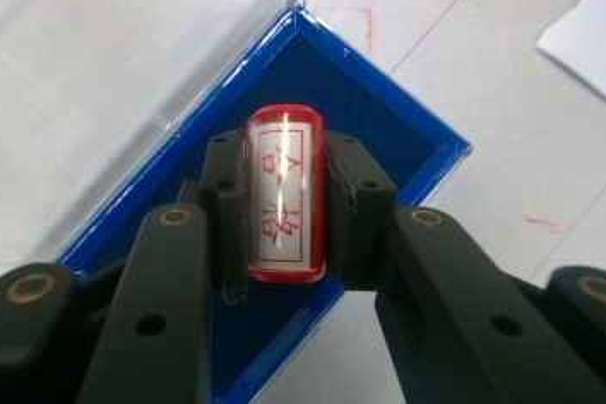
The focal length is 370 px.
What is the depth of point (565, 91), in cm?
14.7
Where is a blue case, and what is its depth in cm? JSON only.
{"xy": [302, 67], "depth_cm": 13.7}
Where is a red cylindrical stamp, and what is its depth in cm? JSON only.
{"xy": [283, 136], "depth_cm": 10.0}
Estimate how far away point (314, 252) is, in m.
0.10
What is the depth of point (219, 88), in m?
0.13
